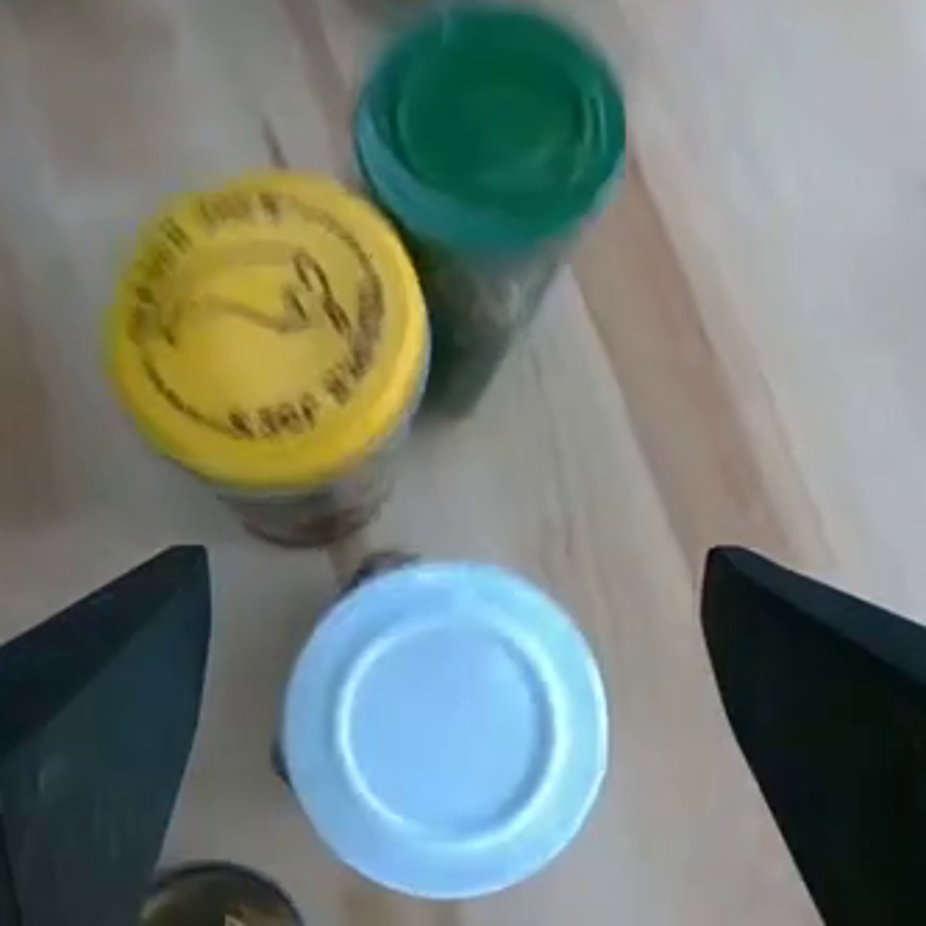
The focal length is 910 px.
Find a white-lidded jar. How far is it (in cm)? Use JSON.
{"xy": [443, 741], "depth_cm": 12.3}
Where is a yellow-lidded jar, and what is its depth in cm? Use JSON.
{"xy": [268, 310], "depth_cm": 13.4}
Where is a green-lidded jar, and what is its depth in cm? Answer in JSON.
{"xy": [490, 104], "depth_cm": 14.4}
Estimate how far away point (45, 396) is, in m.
0.243
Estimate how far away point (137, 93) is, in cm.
26.3
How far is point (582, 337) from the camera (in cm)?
25.0
